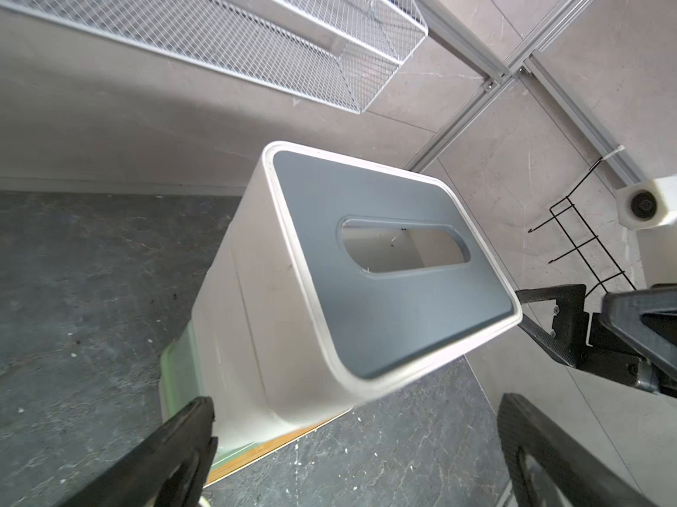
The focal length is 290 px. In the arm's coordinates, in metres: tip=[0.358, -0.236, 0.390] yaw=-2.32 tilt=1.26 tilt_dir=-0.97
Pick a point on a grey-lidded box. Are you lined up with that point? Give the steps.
Grey-lidded box: pixel (371, 318)
Where the gripper would land if lowered straight down: (172, 495)
Error right in the image ≈ 0.008 m
Error up in the image ≈ 0.038 m
Image right, in the arm's axes = (cos(yaw), sin(yaw)) = (cos(-2.32), sin(-2.32)) = (-0.681, -0.732)
Image up, in the arm's axes = (-sin(yaw), cos(yaw)) = (0.732, -0.681)
Move = error right × image right + error up × image up = 0.008 × (-0.681, -0.732) + 0.038 × (0.732, -0.681) = (0.022, -0.032) m
New position = tip + move = (0.358, -0.236) + (0.022, -0.032) = (0.380, -0.268) m
Length of the move = √(0.022² + (-0.032)²) = 0.039 m
Lined up (within 0.02 m)? 0.039 ≥ 0.02, so no
